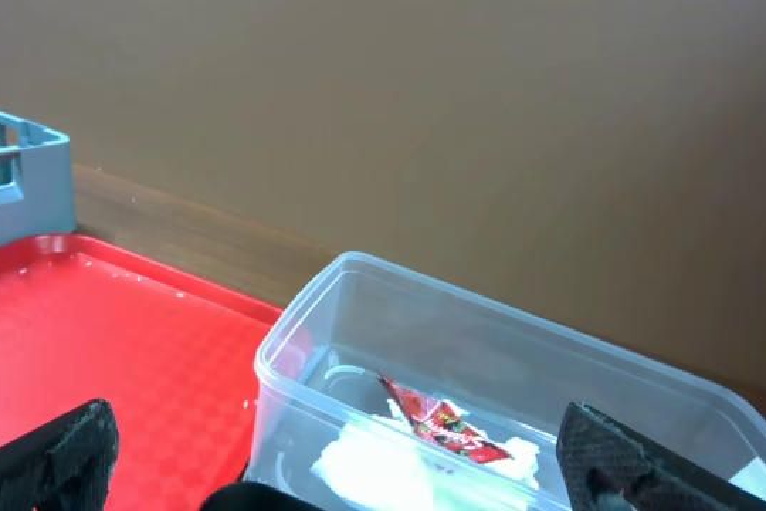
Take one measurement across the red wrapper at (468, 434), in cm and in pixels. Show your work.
Real size ≈ 8.3 cm
Opposite edges: (398, 403), (508, 453)
Apparent size = sqrt((508 - 398)^2 + (453 - 403)^2) = 121 px
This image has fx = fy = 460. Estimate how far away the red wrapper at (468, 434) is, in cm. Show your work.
Distance from the camera = focal length * real size / apparent size = 460 * 8.3 / 121 = 31.6 cm
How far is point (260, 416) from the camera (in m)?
0.248
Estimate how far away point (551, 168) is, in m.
0.535
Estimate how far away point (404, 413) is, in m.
0.326
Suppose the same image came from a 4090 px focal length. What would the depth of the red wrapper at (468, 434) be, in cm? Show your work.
Distance from the camera = focal length * real size / apparent size = 4090 * 8.3 / 121 = 280.6 cm
